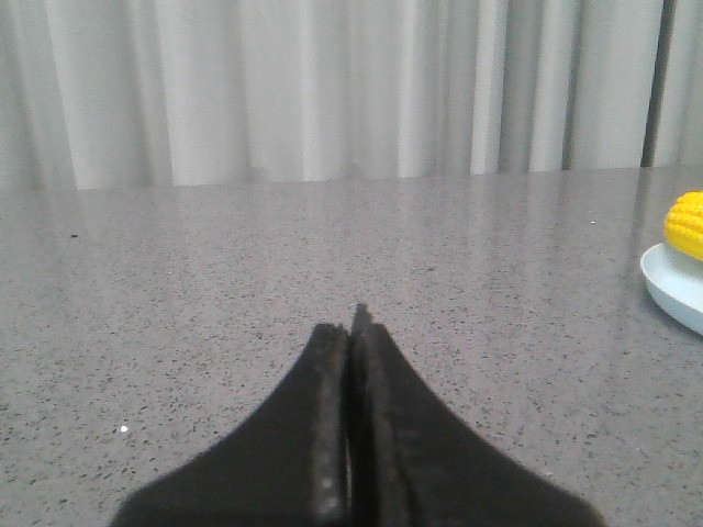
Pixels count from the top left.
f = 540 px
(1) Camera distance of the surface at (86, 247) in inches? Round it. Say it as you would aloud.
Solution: twenty inches
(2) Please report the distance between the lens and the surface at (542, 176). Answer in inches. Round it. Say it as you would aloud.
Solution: twenty-nine inches
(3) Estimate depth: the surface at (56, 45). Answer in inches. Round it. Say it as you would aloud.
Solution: twenty-six inches
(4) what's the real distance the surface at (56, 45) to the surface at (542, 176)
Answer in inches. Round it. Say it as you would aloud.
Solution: twenty-six inches
